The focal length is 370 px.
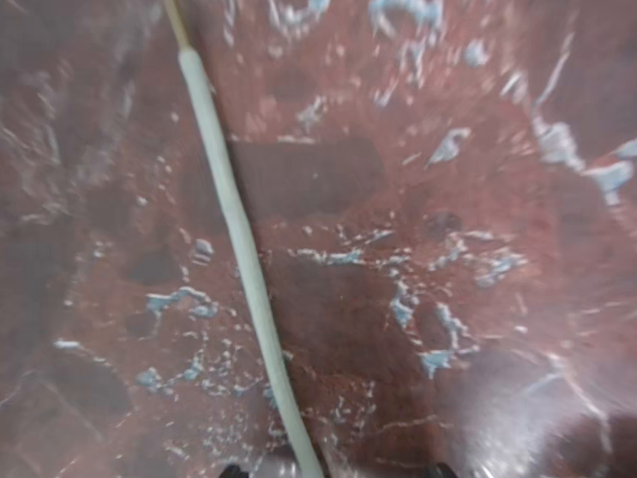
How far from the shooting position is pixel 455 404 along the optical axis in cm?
9.2

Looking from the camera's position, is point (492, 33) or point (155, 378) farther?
point (155, 378)

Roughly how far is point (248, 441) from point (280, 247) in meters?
0.054

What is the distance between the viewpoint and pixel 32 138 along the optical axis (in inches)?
4.24

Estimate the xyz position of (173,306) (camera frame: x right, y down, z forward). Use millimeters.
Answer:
(-41, 18, 104)

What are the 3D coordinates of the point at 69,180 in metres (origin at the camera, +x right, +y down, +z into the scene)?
(-0.069, -0.014, 0.107)

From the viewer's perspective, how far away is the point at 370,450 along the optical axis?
0.097 meters

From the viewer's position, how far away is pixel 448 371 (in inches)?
3.61

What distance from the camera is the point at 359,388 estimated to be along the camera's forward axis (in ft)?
0.315

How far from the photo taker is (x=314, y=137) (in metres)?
0.094

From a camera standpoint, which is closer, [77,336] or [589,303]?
[589,303]

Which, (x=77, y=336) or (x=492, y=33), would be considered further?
(x=77, y=336)

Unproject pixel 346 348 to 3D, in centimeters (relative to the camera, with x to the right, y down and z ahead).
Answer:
(0.8, 2.8, 9.6)

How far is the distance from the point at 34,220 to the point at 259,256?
6.7cm

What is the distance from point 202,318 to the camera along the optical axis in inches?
4.05

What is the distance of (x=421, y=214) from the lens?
3.56 inches

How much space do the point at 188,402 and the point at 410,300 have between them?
70 millimetres

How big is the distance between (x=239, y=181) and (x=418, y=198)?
0.046m

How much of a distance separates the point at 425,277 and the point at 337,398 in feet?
0.128

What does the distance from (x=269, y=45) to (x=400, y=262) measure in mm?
59

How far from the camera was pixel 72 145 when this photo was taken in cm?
10.6
